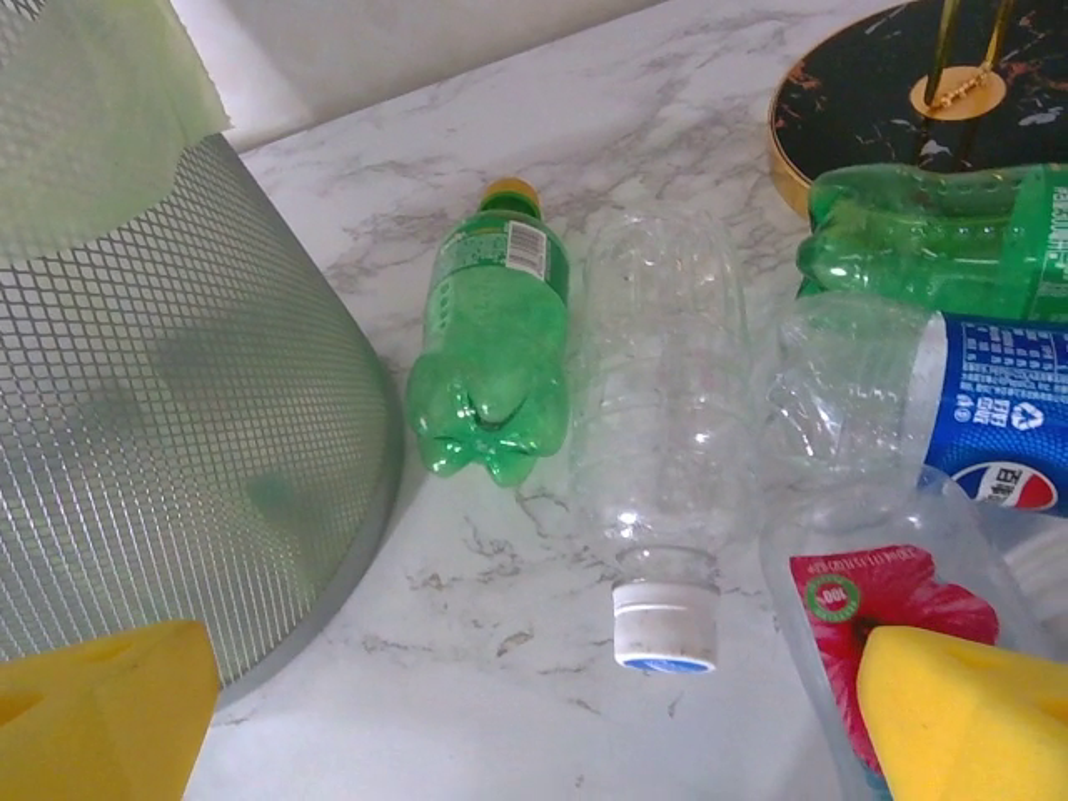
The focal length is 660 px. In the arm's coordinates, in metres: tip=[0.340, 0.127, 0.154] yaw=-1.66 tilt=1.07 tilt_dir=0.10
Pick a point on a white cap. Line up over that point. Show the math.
White cap: pixel (664, 621)
Where the gripper would land: (683, 770)
Offset right in the picture ≈ 0.005 m (measured parallel to the ground, though from here the point appears left of the landing spot)
Offset up in the picture ≈ 0.033 m
Picture right, in the arm's axes = (cos(yaw), sin(yaw)) = (cos(-1.66), sin(-1.66)) = (-0.089, -0.996)
Picture up, in the arm's axes = (-sin(yaw), cos(yaw)) = (0.996, -0.089)
Move = offset right × picture right + offset up × picture up = 0.005 × (-0.089, -0.996) + 0.033 × (0.996, -0.089) = (0.032, -0.008) m
Goal = tip + move = (0.340, 0.127) + (0.032, -0.008) = (0.372, 0.119) m
Distance to move = √(0.032² + (-0.008)²) = 0.033 m
Lined up before moving (within 0.02 m)? 0.033 ≥ 0.02, so no
